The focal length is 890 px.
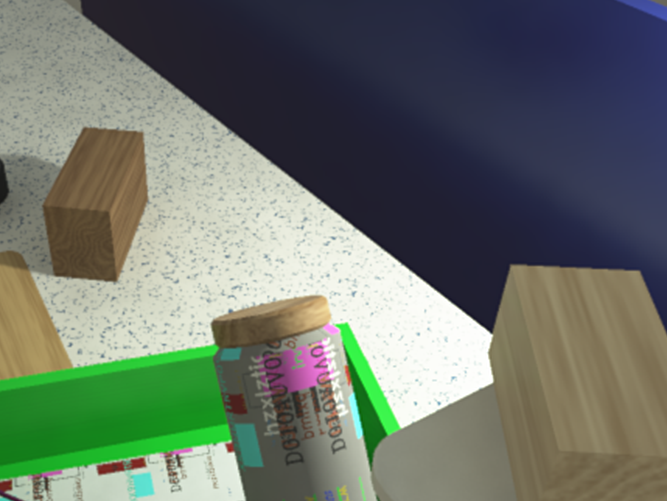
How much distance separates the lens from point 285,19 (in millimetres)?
991

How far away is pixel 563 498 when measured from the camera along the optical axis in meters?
0.232

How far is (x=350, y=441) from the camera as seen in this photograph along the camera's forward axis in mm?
455

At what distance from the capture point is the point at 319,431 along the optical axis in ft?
1.453

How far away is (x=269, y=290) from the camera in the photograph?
75.5cm

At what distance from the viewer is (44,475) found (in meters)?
0.558

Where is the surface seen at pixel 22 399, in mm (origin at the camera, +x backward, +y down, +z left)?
(-551, 95, 200)

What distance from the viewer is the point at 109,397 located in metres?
0.575

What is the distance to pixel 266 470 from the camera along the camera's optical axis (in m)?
0.444

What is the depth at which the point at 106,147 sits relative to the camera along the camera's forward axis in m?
0.778
